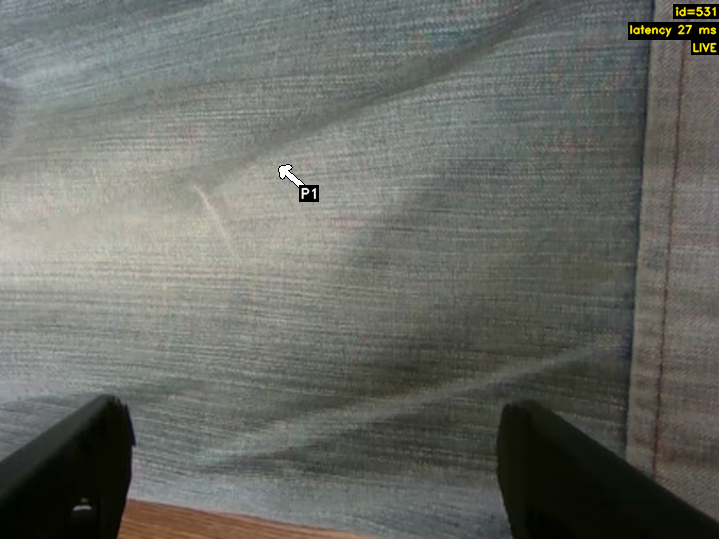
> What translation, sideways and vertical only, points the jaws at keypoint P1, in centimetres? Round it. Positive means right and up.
-1, +1
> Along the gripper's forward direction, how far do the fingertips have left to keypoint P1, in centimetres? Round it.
10
